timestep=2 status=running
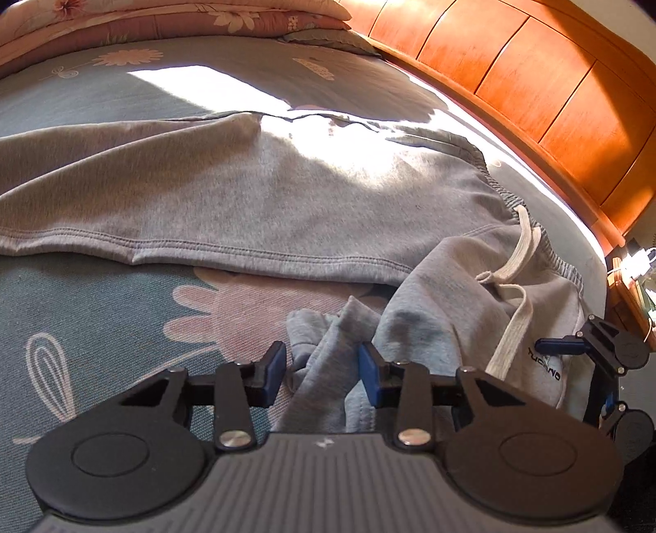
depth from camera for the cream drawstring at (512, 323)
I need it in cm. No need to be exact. 18
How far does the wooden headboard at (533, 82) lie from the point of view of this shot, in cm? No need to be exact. 61
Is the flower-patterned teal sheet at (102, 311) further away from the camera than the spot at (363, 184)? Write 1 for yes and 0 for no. 0
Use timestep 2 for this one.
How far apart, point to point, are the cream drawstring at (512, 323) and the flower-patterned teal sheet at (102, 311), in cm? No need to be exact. 26
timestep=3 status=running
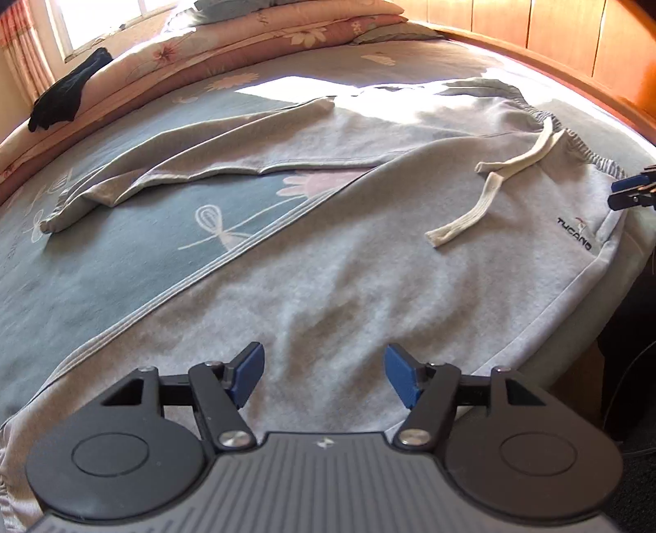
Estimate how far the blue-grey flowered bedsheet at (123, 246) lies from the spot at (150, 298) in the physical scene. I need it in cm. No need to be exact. 11
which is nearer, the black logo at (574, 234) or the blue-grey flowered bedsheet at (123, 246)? black logo
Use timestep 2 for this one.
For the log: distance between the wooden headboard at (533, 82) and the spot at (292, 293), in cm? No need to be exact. 96
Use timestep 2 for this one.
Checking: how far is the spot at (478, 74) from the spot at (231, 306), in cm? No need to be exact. 102
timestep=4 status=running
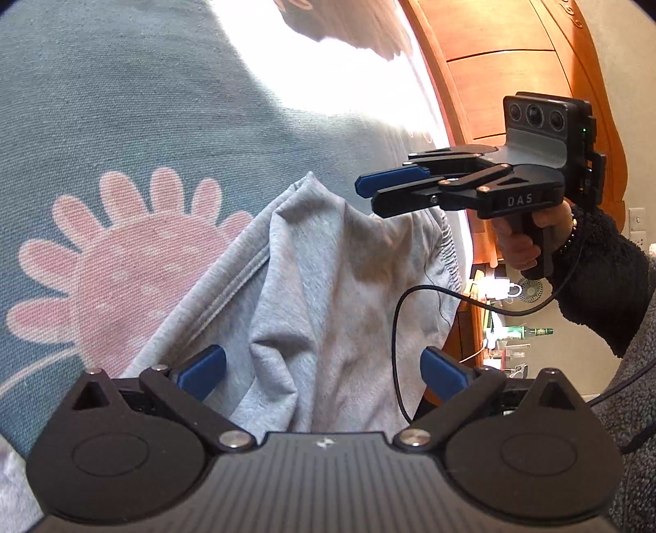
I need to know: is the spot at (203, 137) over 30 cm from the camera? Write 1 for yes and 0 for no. 0
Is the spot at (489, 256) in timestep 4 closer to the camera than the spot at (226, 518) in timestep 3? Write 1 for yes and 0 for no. 0
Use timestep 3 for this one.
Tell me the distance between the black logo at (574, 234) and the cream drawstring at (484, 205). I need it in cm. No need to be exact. 11
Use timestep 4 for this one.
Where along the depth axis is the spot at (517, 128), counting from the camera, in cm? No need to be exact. 22
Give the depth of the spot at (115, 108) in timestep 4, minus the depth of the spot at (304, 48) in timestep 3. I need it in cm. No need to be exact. -74
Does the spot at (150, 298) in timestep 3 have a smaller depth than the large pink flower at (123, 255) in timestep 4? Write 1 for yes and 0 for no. 0
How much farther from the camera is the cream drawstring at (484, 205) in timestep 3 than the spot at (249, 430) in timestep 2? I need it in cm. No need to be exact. 21
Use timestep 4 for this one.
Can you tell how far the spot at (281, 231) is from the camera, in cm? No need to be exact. 19
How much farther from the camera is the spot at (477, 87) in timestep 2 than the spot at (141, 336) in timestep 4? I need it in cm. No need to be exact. 63
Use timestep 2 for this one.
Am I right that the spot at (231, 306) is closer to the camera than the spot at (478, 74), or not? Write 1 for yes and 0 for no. 1
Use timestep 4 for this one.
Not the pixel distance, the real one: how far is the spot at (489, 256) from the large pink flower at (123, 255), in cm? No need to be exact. 94
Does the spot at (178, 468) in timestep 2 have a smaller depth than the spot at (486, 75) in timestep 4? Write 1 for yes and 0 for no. 1
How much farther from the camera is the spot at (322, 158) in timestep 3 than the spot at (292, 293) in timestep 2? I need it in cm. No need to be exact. 16
